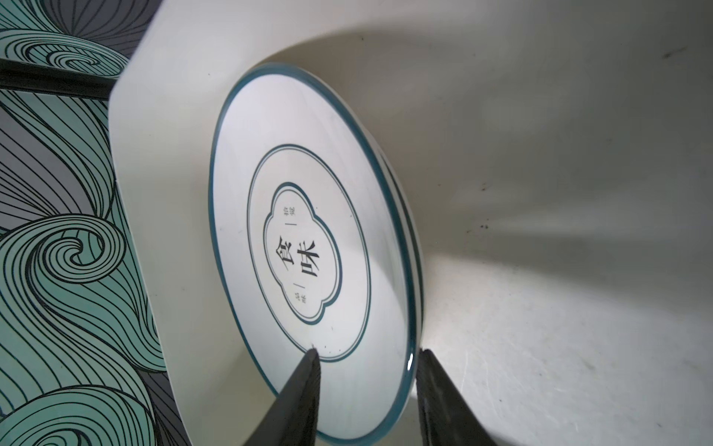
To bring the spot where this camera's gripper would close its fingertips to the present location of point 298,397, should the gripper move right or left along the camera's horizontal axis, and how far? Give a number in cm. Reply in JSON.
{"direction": "left", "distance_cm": 1.8}

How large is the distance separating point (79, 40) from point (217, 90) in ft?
1.278

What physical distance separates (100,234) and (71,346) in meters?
0.182

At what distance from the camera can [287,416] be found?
0.063 metres

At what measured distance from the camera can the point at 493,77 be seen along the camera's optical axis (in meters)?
0.092

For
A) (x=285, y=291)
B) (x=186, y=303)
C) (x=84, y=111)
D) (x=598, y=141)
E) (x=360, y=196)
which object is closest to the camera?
(x=598, y=141)

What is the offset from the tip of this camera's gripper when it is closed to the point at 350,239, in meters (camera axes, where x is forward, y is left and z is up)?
(0.030, 0.006, 0.041)

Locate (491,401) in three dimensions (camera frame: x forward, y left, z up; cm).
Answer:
(12.1, -6.0, -8.2)

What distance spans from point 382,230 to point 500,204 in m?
0.048

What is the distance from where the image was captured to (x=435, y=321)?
0.131 m

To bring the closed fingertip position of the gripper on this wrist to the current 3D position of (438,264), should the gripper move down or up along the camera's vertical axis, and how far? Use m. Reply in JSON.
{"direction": "up", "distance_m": 0.030}

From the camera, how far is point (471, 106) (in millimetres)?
99

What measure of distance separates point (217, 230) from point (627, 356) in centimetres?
25.0

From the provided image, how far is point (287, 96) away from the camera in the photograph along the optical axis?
0.395 feet

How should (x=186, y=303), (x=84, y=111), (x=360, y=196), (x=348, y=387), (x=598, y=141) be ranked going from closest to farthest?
(x=598, y=141) < (x=360, y=196) < (x=348, y=387) < (x=186, y=303) < (x=84, y=111)

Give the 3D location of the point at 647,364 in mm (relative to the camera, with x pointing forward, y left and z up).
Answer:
(84, -95, -46)

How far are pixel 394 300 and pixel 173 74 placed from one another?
158 millimetres

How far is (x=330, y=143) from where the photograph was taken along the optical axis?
4.53 inches

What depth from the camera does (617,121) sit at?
0.252 feet

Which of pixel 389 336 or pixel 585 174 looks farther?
pixel 389 336

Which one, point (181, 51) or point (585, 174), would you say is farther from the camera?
point (181, 51)

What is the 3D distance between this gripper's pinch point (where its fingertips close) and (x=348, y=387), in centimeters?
5.8

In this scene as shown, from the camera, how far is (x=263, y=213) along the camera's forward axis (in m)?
0.172

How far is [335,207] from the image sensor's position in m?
0.126

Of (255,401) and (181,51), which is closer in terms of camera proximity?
(181,51)

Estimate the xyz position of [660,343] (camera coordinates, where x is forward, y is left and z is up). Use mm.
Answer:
(81, -96, -38)
